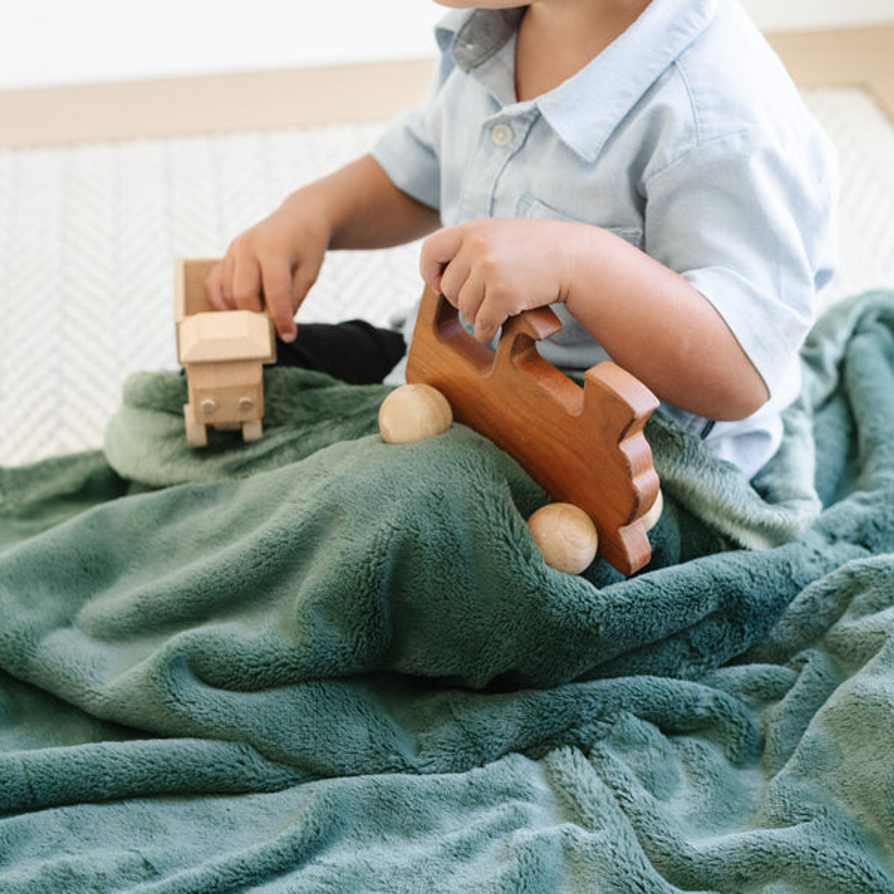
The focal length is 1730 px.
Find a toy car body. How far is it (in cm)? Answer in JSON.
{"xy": [219, 359], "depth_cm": 112.3}
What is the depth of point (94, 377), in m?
1.60
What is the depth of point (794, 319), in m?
1.06
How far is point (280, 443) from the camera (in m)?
1.18
